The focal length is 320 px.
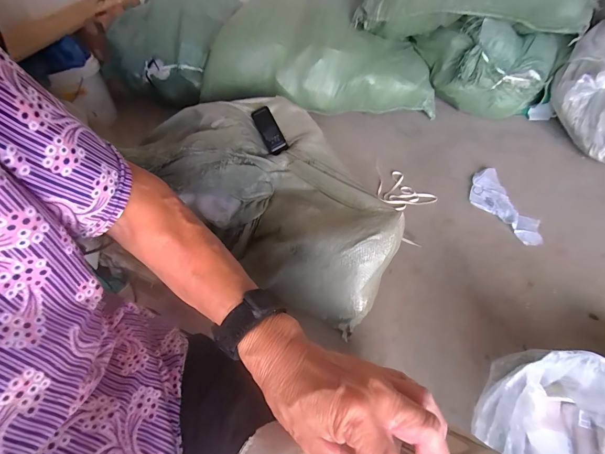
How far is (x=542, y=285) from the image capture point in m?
0.775

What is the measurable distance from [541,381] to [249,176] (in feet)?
2.236

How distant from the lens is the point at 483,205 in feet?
3.174

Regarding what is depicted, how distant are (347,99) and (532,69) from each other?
628mm

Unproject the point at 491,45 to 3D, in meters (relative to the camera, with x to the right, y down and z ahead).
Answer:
(0.664, -0.636, 1.140)

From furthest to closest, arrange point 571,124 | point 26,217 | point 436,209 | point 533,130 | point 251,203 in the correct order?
point 533,130 > point 571,124 > point 436,209 > point 251,203 > point 26,217

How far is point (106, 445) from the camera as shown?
0.662ft

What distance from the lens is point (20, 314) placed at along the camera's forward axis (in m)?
0.195

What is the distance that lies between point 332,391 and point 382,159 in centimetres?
102.0

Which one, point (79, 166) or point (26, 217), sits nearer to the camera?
point (26, 217)

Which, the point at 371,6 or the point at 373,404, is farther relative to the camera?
the point at 371,6

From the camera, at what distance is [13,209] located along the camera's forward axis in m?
0.181

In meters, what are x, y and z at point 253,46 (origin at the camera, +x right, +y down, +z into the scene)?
(-0.204, -0.752, 1.352)

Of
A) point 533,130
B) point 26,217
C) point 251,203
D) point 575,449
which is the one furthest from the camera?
point 533,130

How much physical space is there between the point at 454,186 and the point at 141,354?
101.1 cm

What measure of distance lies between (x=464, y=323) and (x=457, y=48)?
0.953 meters

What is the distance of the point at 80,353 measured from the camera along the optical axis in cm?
21.2

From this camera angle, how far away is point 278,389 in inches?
8.79

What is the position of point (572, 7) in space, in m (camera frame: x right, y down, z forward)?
(0.833, -0.679, 1.003)

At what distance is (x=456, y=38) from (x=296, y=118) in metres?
0.753

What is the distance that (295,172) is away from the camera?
2.724 feet

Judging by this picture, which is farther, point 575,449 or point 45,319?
point 575,449

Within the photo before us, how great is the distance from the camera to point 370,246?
65.2 cm
